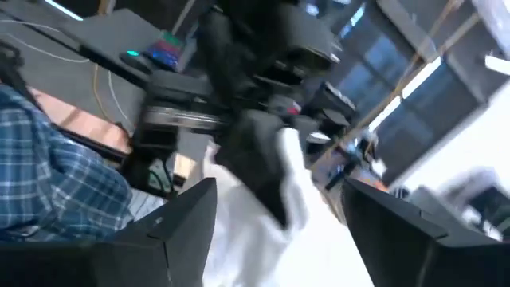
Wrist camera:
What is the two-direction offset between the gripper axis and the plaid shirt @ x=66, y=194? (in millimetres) left by 290, down by 141
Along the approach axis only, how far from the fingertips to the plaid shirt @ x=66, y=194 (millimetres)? 222
